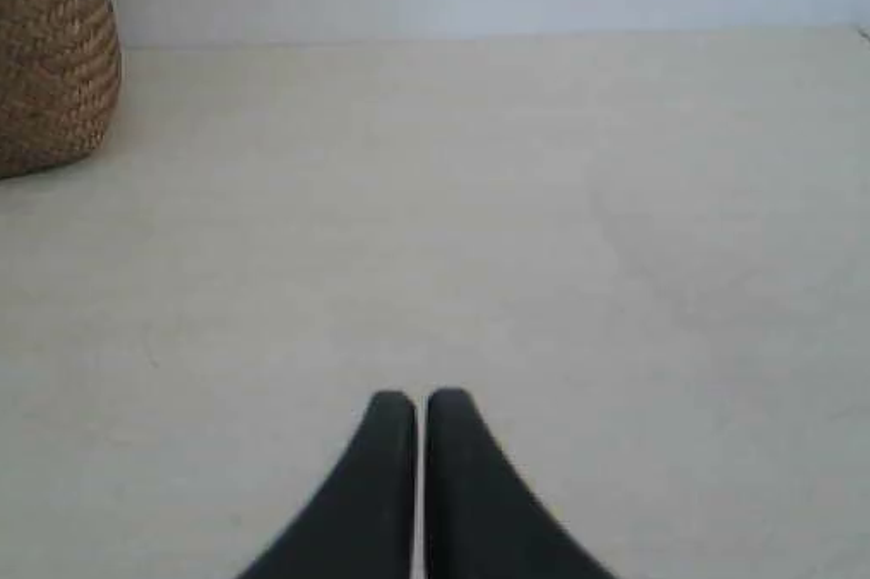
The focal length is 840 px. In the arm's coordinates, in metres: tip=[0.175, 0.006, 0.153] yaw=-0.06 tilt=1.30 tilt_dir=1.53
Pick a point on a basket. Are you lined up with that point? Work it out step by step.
Basket: pixel (0, 35)
Where the gripper would land if lowered straight down: below the picture
Offset right in the picture ≈ -0.225 m
Offset up in the picture ≈ 0.341 m
Picture right, in the arm's axes = (cos(yaw), sin(yaw)) = (cos(-0.06), sin(-0.06)) = (0.998, -0.060)
Picture up, in the arm's axes = (-sin(yaw), cos(yaw)) = (0.060, 0.998)
Move = offset right × picture right + offset up × picture up = -0.225 × (0.998, -0.060) + 0.341 × (0.060, 0.998) = (-0.204, 0.354) m
New position = tip + move = (0.175, 0.006) + (-0.204, 0.354) = (-0.029, 0.360) m
Length of the move = √((-0.204)² + 0.354²) = 0.409 m
Lined up (within 0.02 m)? 0.409 ≥ 0.02, so no
